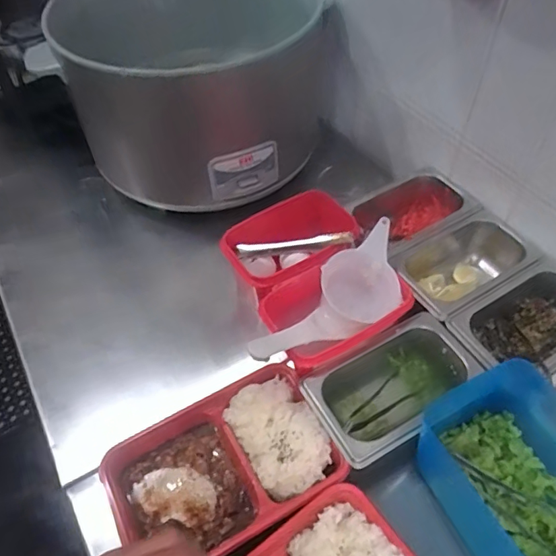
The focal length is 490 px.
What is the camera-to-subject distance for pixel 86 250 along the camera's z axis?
72.4 cm

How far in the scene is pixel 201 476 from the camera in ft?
1.600

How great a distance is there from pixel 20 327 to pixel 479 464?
2.121ft

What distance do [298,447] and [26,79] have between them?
779mm

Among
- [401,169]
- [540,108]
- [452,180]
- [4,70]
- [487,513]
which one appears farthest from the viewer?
[4,70]

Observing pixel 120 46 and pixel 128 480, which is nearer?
pixel 128 480

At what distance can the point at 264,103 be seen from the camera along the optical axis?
83.5 centimetres

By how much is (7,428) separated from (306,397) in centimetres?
122.3

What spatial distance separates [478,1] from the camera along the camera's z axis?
0.558 m

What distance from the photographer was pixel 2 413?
4.620ft

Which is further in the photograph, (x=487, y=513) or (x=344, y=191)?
(x=344, y=191)

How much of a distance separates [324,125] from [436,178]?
258 millimetres

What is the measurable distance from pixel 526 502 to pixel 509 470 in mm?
30

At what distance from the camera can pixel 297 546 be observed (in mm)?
442

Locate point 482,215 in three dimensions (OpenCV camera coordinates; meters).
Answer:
(0.269, -0.083, 0.649)

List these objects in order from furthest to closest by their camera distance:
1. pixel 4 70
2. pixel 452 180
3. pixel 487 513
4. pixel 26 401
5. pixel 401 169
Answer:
1. pixel 26 401
2. pixel 4 70
3. pixel 401 169
4. pixel 452 180
5. pixel 487 513

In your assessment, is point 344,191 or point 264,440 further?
point 344,191

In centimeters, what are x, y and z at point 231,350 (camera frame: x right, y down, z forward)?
(-10.1, 15.8, 108.1)

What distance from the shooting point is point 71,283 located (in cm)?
73.7

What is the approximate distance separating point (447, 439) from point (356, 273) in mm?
202

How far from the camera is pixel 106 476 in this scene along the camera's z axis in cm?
48.9

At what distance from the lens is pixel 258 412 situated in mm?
512

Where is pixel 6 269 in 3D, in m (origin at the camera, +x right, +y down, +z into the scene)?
(-0.384, -0.012, 0.699)
